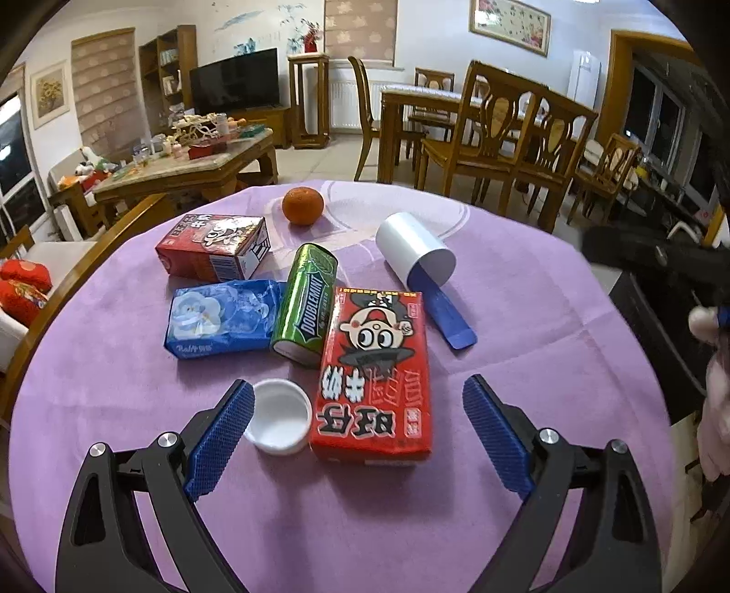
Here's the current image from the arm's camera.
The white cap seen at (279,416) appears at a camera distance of 123 mm.
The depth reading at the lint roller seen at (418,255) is 170 mm.
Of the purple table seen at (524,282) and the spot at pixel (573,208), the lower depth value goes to the purple table seen at (524,282).
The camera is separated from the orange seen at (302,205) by 235 mm.
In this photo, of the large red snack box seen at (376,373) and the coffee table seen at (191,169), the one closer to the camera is the large red snack box.
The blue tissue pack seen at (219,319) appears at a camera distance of 150 mm.
